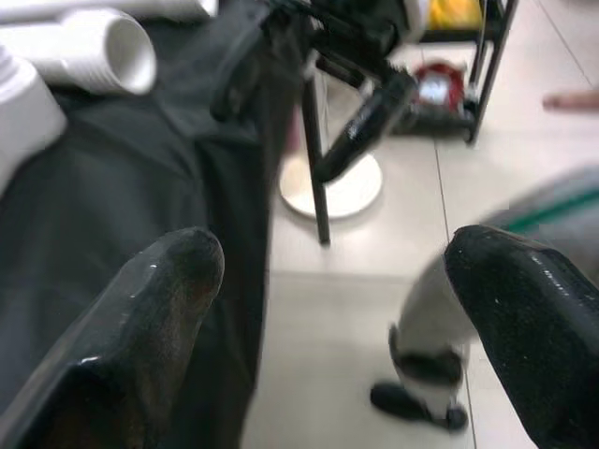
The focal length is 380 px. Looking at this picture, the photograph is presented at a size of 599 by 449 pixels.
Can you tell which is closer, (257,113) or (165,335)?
(165,335)

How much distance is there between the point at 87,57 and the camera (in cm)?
24.1

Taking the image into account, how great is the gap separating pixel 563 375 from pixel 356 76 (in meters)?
0.20

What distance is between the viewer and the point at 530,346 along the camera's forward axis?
7.1cm

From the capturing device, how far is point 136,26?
0.861 ft

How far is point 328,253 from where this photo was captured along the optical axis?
1054 millimetres

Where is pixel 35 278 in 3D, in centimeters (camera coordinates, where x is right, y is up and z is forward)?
(-12.2, -2.5, 17.0)

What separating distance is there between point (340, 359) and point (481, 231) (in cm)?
83.3

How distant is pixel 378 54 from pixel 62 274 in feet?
0.63

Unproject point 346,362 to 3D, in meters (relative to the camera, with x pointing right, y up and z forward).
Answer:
(0.095, -0.316, 0.861)

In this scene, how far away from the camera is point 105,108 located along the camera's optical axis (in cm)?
25.3

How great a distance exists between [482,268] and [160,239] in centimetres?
7.4

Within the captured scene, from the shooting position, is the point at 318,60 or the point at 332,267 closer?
the point at 318,60

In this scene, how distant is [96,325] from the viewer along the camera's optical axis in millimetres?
60

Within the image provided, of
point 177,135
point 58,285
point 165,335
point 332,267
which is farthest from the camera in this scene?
point 332,267

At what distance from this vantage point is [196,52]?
0.30 meters

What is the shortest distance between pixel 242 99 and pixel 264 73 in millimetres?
21

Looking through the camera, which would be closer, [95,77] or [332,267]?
[95,77]

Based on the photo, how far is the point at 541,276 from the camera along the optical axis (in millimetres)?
69

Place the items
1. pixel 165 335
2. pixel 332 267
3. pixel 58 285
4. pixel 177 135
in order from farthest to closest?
pixel 332 267 > pixel 177 135 > pixel 58 285 > pixel 165 335

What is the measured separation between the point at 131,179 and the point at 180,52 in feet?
0.50

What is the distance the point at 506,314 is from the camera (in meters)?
0.08

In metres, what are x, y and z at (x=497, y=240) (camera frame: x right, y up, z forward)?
(0.042, -0.004, 0.084)
